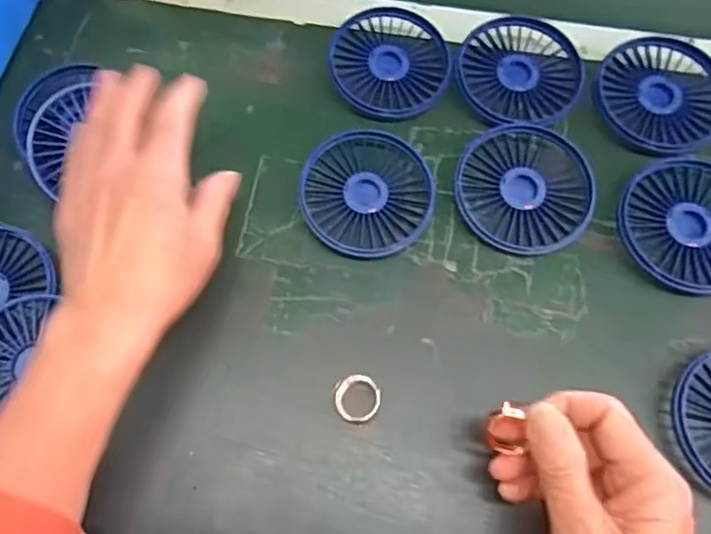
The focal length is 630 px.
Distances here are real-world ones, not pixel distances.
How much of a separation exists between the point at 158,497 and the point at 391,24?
35.9 centimetres

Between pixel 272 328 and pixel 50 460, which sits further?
pixel 272 328

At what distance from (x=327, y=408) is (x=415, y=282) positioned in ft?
0.32

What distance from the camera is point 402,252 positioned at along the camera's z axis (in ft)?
1.36

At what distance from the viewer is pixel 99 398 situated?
0.958 feet

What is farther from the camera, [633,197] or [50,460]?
[633,197]

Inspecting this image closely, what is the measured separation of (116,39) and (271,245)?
21.2 centimetres

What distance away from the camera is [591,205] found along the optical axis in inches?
16.61

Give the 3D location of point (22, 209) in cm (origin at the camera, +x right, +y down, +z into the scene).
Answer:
(-23.8, -4.1, 42.2)

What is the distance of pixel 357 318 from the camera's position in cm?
40.0

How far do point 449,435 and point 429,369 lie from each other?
39 mm

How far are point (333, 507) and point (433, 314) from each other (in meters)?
0.13

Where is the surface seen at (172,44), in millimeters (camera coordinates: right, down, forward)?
(-143, -173, 468)

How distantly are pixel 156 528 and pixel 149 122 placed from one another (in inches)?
9.02

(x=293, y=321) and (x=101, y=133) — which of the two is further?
(x=293, y=321)

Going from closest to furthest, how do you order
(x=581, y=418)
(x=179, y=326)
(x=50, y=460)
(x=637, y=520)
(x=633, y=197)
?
(x=50, y=460) → (x=637, y=520) → (x=581, y=418) → (x=179, y=326) → (x=633, y=197)

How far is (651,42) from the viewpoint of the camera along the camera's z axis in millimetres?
469

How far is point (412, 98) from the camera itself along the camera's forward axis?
1.470 feet

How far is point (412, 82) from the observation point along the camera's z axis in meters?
0.45

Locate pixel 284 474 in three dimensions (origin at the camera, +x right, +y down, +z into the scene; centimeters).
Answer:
(-4.2, 12.0, 36.8)

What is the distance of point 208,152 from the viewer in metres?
0.43

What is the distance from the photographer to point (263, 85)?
1.503ft

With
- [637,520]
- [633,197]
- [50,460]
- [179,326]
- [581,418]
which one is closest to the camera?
[50,460]
